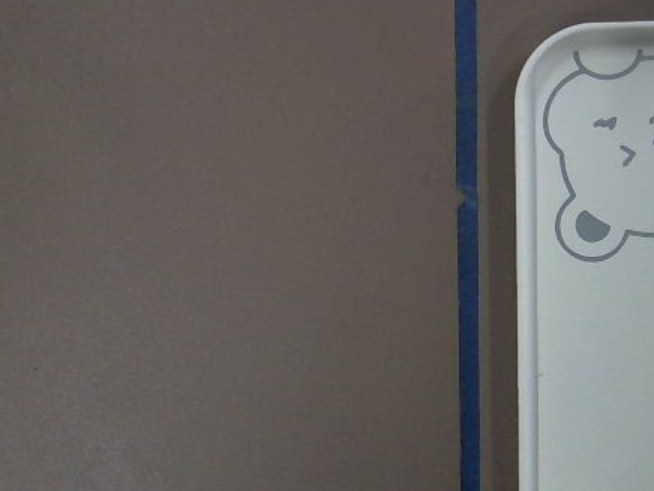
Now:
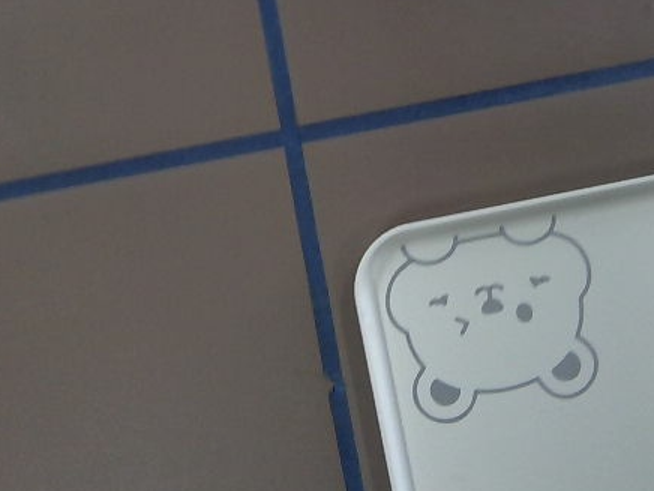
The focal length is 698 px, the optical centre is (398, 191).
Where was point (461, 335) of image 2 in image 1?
[623, 166]
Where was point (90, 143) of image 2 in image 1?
out of view
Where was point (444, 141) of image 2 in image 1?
out of view
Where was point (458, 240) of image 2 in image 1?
[642, 56]
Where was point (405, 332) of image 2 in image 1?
[560, 152]
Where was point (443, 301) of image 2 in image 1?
[610, 123]
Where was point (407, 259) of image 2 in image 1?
[578, 67]
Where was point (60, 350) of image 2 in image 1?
[159, 109]
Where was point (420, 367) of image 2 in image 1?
[569, 194]
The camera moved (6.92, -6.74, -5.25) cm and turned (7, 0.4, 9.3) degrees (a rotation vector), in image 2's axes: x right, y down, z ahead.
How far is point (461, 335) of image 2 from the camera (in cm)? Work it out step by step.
In image 1: (623, 166)
Lens distortion: small
Corrected for the turn = (623, 166) rotated by (-7, -0.4, -9.3) degrees = (618, 215)
Disparity in x = 618 - 461 = 157 px
Pixels from centre = 618 - 398 = 220 px
Depth = (focal length * move right - pixels from centre * move ahead) / disparity = (698 * 6.92 - 220 * (-5.25)) / 157 = (4830.16 - (-1155)) / 157 = 5985.16 / 157 = 38.1 cm
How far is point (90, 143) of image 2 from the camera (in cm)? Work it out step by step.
In image 1: out of view, so can't triangulate
Depth by eye ≈ 38.5 cm
